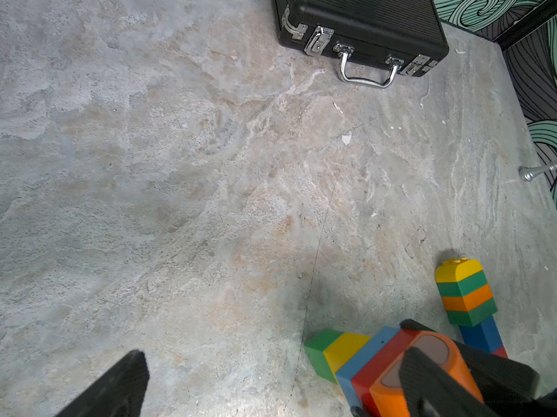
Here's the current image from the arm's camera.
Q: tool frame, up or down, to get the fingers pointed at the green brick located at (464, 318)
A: It's down in the gripper's frame.
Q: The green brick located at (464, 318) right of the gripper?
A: Yes
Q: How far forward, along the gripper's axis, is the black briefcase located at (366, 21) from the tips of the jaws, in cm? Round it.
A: Approx. 38cm.
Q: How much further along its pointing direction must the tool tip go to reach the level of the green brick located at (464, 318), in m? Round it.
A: Around 0.19m forward.
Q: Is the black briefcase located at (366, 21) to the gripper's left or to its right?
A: Right for the black briefcase located at (366, 21).
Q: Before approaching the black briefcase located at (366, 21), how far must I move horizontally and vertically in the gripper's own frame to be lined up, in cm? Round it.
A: The gripper should go 13cm right and 15cm up.
